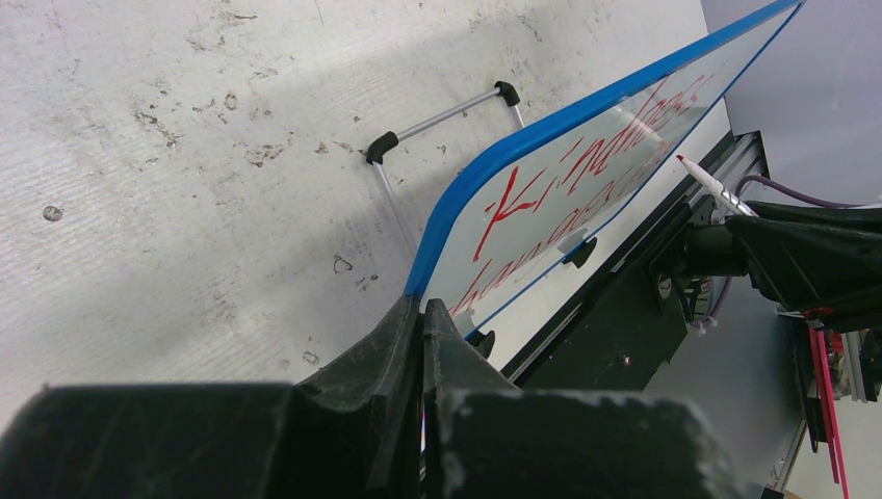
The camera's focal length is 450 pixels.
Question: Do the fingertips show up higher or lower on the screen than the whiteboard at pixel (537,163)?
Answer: In the photo, the fingertips appear lower than the whiteboard at pixel (537,163).

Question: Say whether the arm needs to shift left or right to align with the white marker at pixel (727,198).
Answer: The white marker at pixel (727,198)? right.

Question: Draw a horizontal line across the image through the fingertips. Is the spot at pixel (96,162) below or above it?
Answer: The spot at pixel (96,162) appears above the fingertips in the image.

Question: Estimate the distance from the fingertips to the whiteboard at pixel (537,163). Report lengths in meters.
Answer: That's about 0.058 meters.

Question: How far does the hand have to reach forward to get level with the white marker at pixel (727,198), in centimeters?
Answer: The white marker at pixel (727,198) is 17.1 centimeters ahead.

